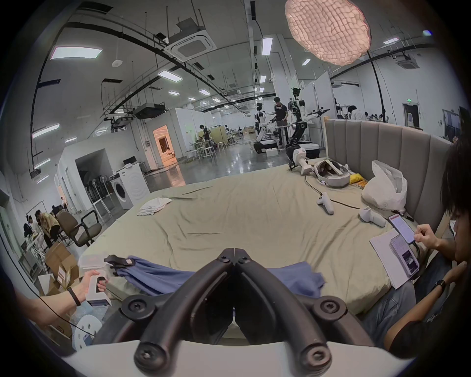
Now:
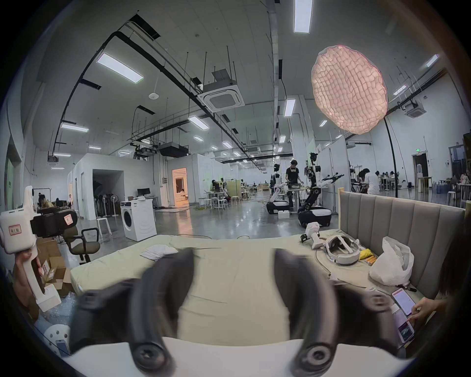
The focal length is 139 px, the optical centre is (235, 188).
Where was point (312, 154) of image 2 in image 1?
[295, 90]
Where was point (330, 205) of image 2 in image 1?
[317, 140]
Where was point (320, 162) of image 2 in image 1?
[303, 97]
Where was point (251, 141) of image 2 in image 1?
[230, 85]
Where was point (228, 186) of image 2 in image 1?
[213, 133]
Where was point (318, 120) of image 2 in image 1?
[300, 59]
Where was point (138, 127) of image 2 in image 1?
[108, 100]
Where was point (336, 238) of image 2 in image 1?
[324, 162]
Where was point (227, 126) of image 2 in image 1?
[201, 73]
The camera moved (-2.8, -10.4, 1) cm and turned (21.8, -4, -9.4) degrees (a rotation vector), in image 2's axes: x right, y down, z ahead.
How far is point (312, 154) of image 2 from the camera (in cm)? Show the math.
Match in image 1: (295, 90)
Lens distortion: too large to triangulate
Depth by eye ~ 259.4 cm
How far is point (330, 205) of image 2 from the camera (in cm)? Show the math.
Match in image 1: (317, 140)
Lens distortion: too large to triangulate
Depth by eye ~ 334.5 cm
